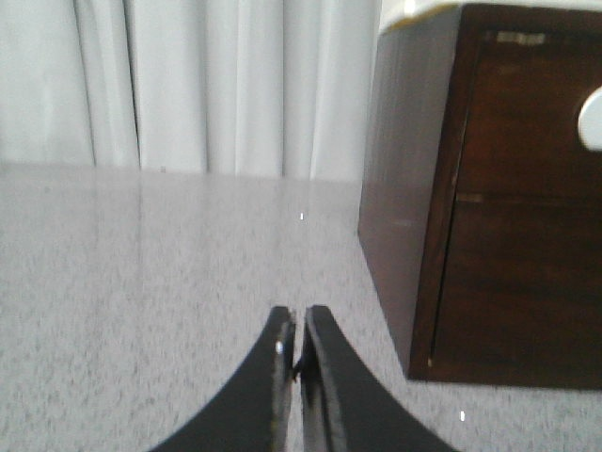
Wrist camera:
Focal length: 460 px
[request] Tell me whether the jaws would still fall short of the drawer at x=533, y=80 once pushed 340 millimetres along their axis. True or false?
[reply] False.
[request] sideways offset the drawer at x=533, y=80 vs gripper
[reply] Right: 118 millimetres.
